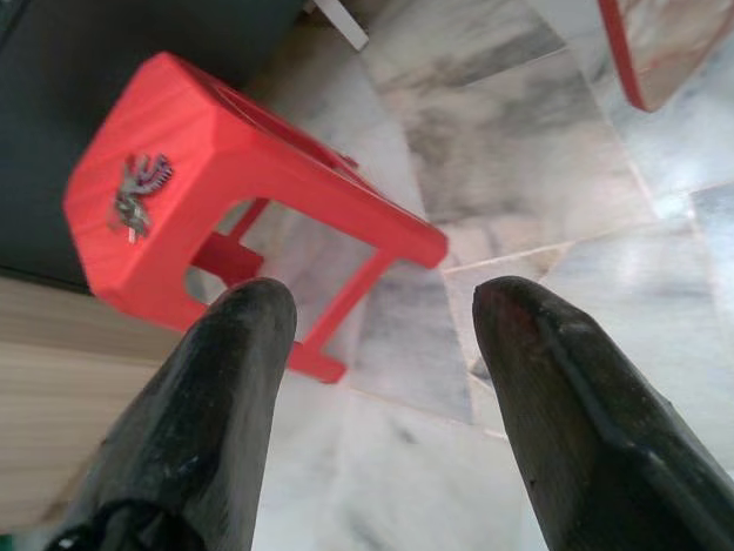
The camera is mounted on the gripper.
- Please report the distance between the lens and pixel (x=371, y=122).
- Pixel (x=371, y=122) sits about 0.98 meters away.
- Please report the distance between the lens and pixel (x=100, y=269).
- Pixel (x=100, y=269) sits about 0.54 meters away.
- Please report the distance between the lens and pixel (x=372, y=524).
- Pixel (x=372, y=524) sits about 0.76 meters away.
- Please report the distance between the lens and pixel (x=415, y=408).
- Pixel (x=415, y=408) sits about 0.77 meters away.
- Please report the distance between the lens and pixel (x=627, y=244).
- Pixel (x=627, y=244) sits about 0.65 meters away.
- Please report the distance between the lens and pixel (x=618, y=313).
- Pixel (x=618, y=313) sits about 0.64 meters away.
